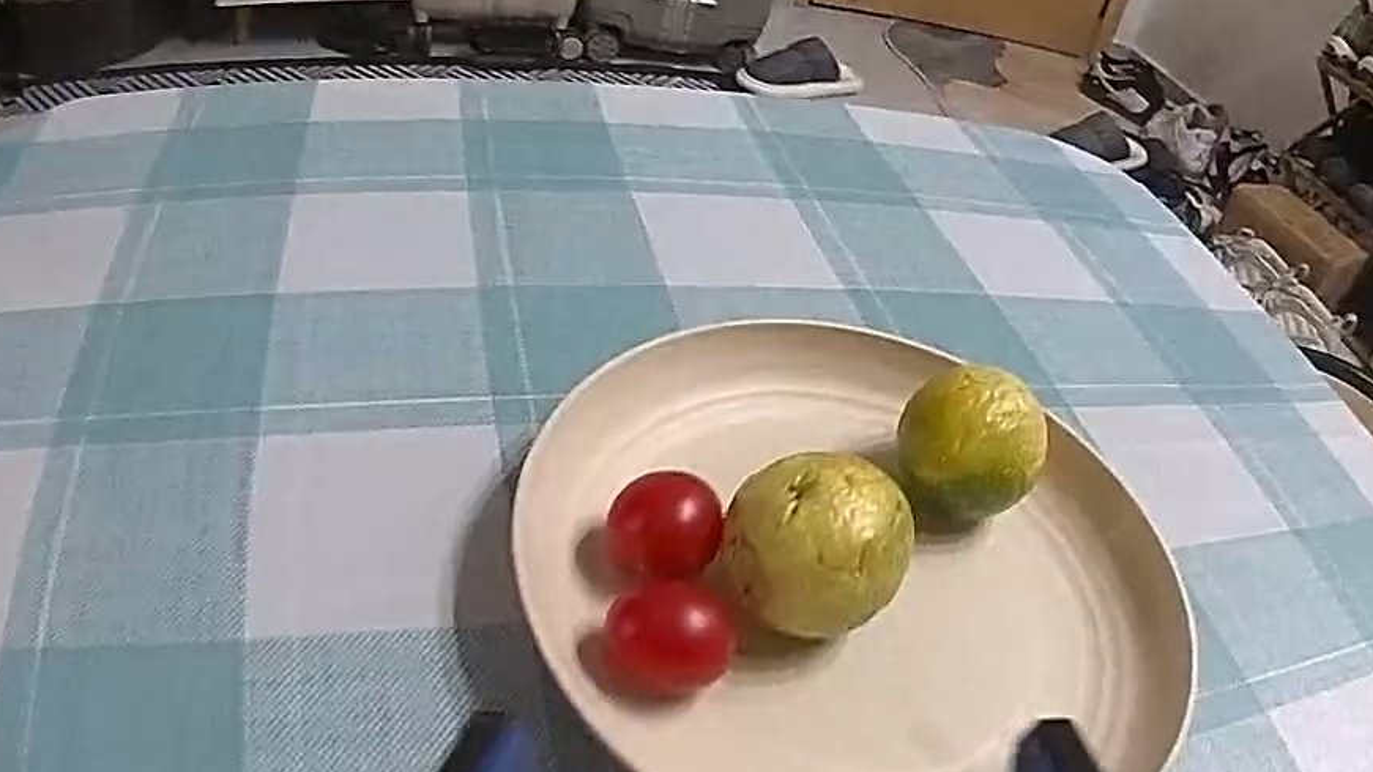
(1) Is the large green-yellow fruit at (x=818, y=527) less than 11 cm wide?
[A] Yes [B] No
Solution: [A]
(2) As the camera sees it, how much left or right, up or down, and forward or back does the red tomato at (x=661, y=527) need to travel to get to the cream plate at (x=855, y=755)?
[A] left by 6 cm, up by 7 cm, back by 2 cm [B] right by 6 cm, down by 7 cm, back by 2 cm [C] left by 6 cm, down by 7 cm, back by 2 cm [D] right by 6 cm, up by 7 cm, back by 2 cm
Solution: [B]
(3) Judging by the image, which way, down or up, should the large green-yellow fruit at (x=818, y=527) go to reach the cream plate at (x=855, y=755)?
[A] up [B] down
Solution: [B]
